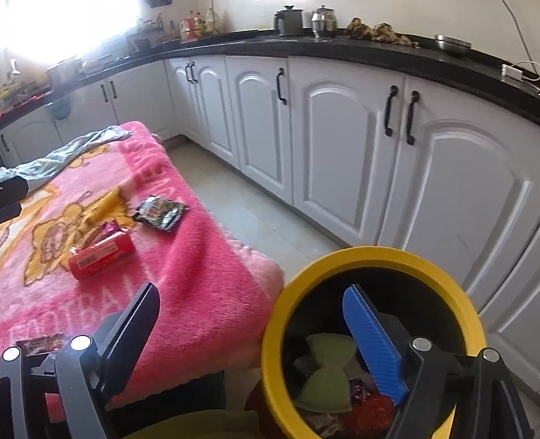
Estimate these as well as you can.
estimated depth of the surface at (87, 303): 9.8 inches.
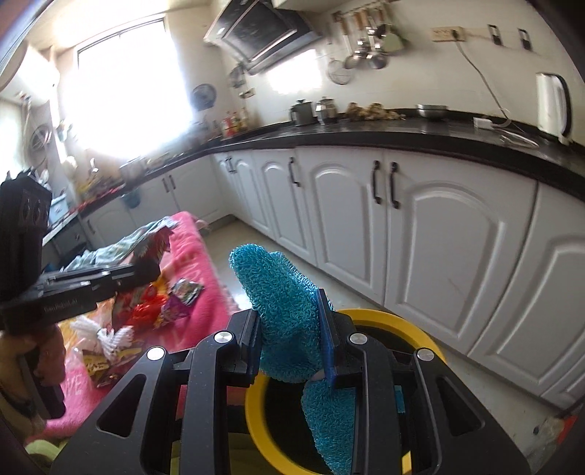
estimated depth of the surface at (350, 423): 2.9 inches.
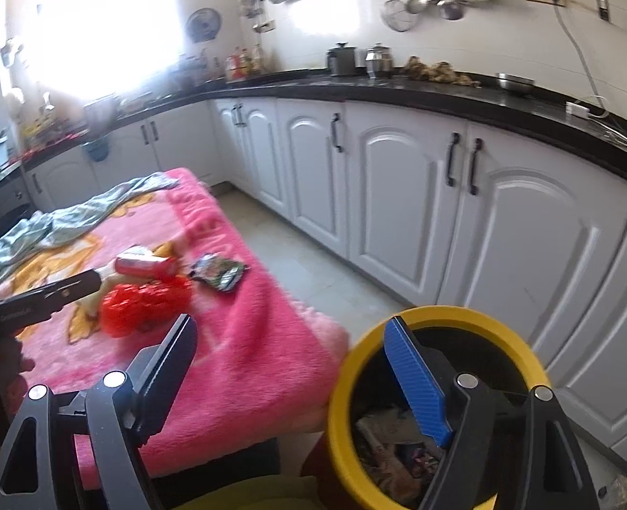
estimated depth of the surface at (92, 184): 53.3 inches.
